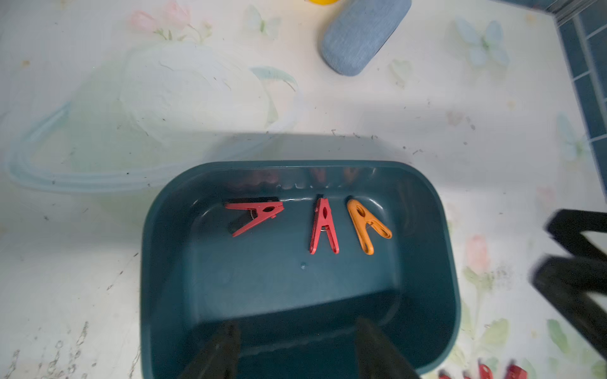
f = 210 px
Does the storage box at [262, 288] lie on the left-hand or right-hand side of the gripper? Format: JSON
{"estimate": "left"}

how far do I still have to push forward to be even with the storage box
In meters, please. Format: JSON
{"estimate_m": 0.087}

